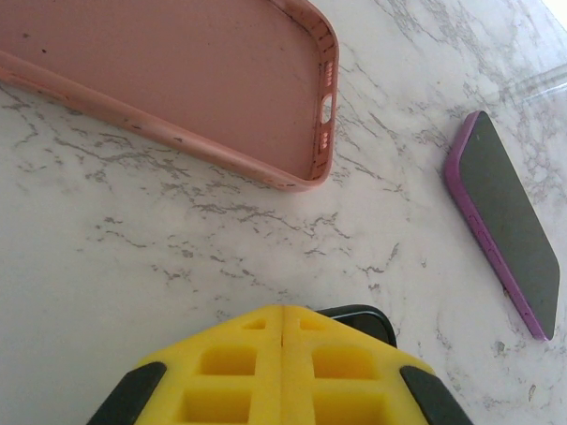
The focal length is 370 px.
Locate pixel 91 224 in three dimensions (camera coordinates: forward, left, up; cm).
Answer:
(8.6, 4.6, -0.3)

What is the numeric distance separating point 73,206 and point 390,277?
0.12 metres

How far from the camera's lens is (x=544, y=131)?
34.6cm

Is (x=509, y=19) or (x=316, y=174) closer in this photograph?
(x=316, y=174)

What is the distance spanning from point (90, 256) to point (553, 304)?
0.29m

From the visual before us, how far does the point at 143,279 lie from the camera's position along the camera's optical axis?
9.1 centimetres

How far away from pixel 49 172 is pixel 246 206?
0.175 ft

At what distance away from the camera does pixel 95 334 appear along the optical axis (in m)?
0.08

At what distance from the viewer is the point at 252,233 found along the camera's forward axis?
11.4 centimetres

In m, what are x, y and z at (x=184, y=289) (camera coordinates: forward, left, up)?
(0.097, 0.026, -0.021)

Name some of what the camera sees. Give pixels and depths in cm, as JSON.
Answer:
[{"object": "marble table", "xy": [121, 271], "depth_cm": 8.8}, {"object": "pink phone case", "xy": [168, 65], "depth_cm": 10.5}, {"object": "purple-edged phone", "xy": [510, 224], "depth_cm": 22.2}]

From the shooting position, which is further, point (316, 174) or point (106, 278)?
point (316, 174)

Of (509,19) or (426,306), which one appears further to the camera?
(509,19)

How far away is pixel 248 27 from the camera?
0.13 metres

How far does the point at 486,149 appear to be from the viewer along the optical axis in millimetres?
218

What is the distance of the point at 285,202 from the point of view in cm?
12.5

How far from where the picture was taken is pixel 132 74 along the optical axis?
0.10 m

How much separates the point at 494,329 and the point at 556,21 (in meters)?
0.48
